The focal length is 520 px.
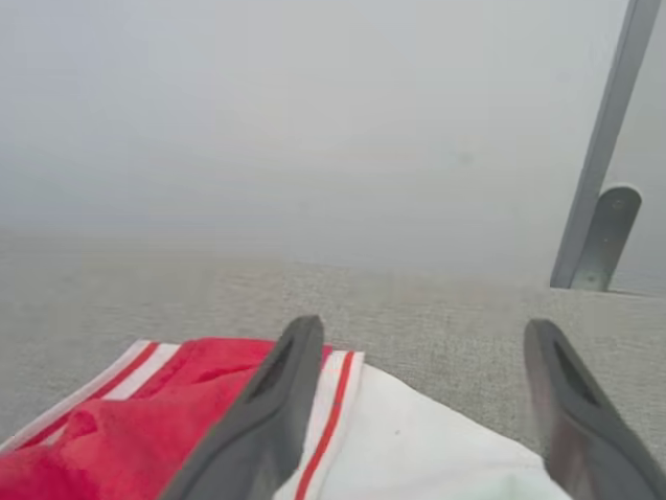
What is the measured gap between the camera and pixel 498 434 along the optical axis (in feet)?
0.74

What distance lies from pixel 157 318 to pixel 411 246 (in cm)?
28.3

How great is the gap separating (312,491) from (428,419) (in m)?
0.06

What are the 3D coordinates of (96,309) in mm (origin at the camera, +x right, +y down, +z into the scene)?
(-129, 33, 308)

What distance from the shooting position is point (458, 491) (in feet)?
0.69

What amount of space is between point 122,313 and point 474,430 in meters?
0.20

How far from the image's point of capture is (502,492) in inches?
8.16

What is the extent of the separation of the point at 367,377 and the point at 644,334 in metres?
0.15

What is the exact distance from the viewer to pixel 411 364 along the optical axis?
260mm

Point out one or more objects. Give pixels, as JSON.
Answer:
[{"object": "slanted metal post", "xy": [620, 76]}]

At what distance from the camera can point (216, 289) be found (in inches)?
12.35

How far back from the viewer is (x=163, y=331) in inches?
11.42

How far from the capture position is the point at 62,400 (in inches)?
10.30

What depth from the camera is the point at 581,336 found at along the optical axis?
26.6cm

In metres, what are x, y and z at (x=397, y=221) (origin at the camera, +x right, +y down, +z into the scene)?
(0.063, -0.027, 0.499)
